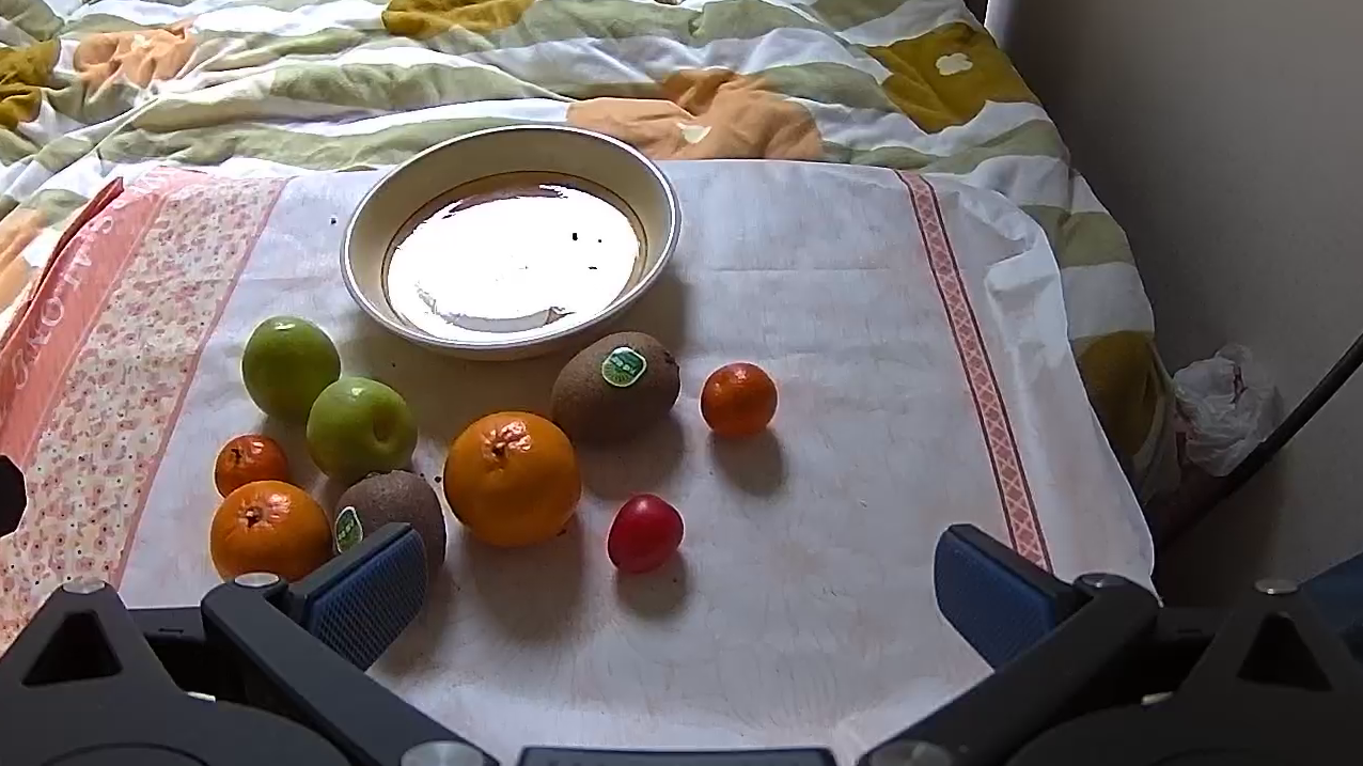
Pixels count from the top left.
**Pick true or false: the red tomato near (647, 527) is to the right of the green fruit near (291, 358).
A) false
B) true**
B)

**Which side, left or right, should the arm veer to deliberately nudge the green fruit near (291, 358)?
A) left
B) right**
A)

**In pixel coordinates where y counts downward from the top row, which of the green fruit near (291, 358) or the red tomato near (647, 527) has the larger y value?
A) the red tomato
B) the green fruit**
A)

